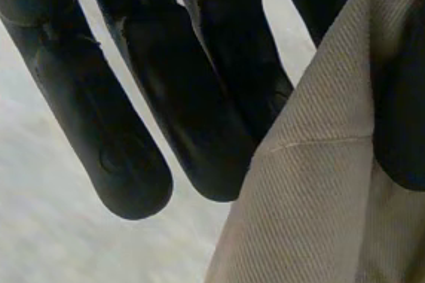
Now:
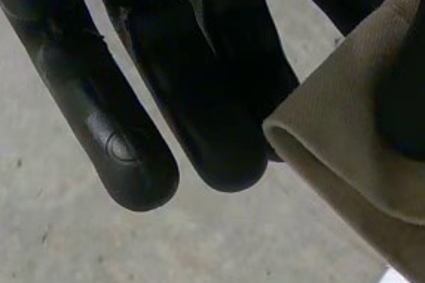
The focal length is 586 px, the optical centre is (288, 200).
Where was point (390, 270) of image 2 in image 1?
out of view
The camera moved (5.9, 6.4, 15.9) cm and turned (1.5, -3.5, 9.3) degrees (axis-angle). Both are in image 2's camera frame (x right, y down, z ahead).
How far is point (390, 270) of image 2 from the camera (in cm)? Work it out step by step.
Match in image 1: out of view, so can't triangulate
Depth by eye ≈ 53.7 cm
